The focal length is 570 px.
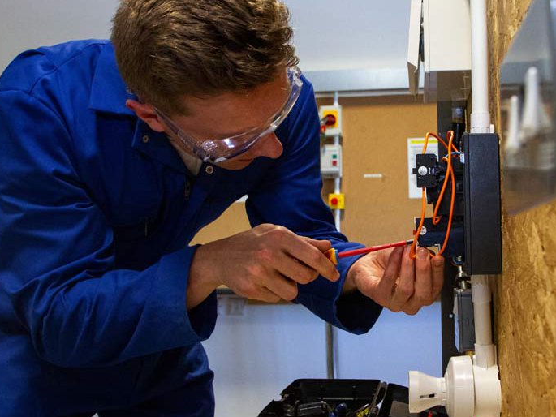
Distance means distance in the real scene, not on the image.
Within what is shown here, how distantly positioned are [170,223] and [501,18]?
79cm

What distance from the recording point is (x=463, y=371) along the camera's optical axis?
0.97 m

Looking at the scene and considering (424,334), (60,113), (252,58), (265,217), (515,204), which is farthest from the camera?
(424,334)

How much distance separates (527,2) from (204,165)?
2.31 feet

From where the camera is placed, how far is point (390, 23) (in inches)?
116

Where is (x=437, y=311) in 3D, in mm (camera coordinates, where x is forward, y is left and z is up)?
(2804, -815, -527)

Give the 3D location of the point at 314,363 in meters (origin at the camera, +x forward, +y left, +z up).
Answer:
(2.93, -0.19, -0.80)

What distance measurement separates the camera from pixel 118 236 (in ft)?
4.09

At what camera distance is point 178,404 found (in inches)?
50.5

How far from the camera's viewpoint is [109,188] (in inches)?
45.3

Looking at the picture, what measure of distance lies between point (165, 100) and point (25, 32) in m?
2.85

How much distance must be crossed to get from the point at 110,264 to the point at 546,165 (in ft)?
2.90

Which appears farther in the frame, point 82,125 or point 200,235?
point 200,235

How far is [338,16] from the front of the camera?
301cm

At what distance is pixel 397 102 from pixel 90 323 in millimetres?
2197

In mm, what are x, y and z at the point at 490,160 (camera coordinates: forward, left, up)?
(903, -353, 81)

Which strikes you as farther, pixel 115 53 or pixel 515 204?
pixel 115 53

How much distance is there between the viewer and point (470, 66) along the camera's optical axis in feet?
3.71

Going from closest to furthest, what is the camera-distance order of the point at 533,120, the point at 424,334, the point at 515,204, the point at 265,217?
the point at 533,120 → the point at 515,204 → the point at 265,217 → the point at 424,334

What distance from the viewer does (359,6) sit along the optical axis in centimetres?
299

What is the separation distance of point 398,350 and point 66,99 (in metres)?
2.20

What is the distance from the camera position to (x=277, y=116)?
1.02 m
